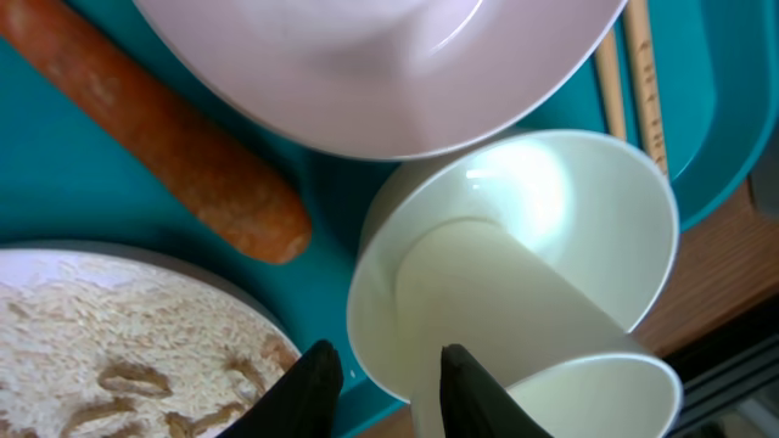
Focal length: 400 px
How far ahead along the tool axis is the rice from the TCP?
(A) 52 mm
(B) 105 mm
(C) 26 mm
-> A
Checking alignment with the rice: does the arm go left or right?
(A) left
(B) right
-> A
